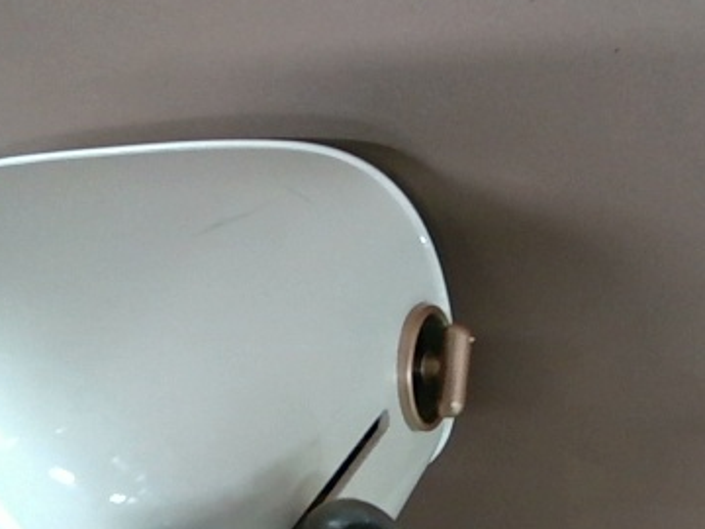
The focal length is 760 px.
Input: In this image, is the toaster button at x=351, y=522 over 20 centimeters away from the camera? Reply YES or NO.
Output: NO
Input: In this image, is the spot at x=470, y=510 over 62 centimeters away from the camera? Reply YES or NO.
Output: NO
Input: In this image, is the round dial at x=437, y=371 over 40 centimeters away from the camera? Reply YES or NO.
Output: NO
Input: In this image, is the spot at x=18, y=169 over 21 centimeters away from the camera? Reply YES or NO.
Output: YES
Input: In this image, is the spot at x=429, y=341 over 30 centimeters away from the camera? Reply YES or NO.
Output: NO
